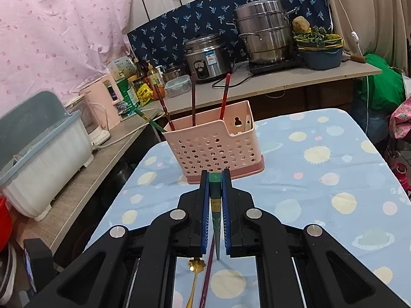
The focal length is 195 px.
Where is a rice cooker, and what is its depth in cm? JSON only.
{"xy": [204, 57], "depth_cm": 101.5}
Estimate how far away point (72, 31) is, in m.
0.77
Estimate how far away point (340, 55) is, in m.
0.73
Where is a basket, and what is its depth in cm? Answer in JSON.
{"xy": [215, 147], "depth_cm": 39.0}
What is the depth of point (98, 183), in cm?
47.1
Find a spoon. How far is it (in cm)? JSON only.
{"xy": [195, 279], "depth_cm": 23.8}
